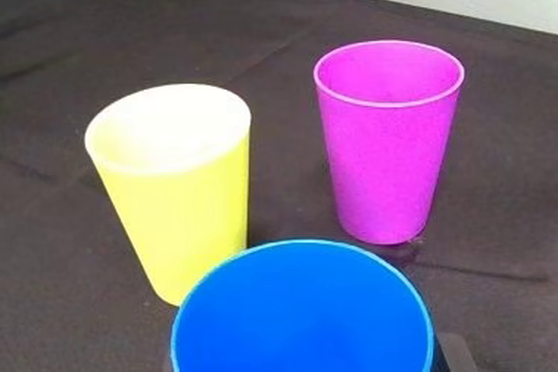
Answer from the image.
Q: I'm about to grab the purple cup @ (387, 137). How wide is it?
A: 55 mm
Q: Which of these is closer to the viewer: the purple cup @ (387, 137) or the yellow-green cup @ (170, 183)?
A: the yellow-green cup
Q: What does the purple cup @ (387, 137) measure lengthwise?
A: 96 mm
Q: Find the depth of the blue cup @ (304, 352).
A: 182 mm
